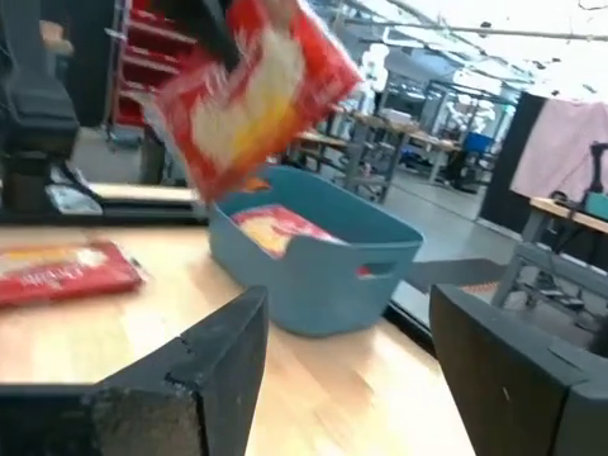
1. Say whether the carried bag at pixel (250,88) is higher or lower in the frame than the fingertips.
Higher.
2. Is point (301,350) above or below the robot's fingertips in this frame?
Below.
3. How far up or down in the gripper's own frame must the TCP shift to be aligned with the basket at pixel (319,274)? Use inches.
4.8 in down.
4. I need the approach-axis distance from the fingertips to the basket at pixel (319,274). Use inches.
Approximately 10.0 in.
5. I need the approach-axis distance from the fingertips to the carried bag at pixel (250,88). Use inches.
Approximately 7.4 in.
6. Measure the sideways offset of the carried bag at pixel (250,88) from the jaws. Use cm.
4.9 cm left.
